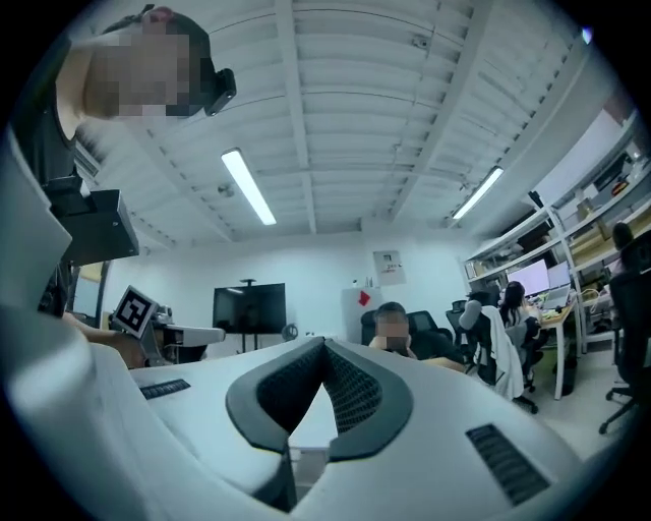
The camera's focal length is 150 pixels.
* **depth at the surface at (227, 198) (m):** 3.0
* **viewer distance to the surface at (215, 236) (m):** 4.2
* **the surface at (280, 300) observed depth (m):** 3.0
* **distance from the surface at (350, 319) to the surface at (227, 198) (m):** 3.6
